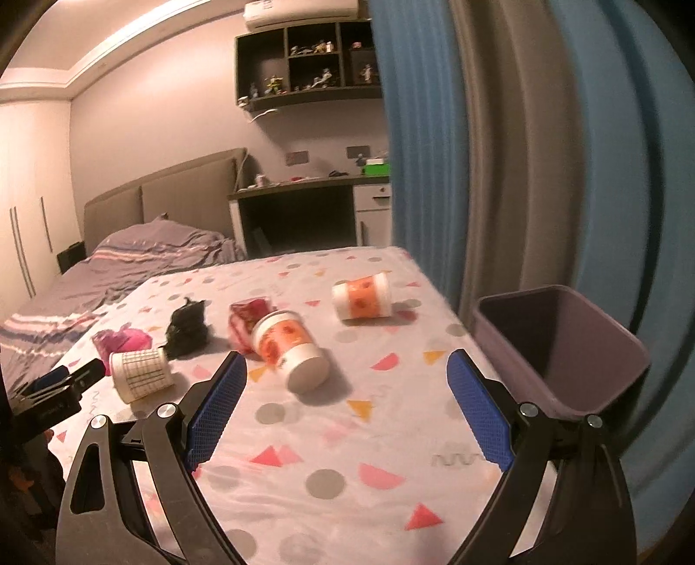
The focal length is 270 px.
the surface at (206, 300) distance to camera: 20.1in.
the surface at (285, 413) depth: 10.0in.
the surface at (289, 324) depth estimate: 11.7in.
the surface at (399, 266) range from camera: 23.8in.
nearest pick (the surface at (183, 117), the surface at (407, 71)): The surface at (407, 71).
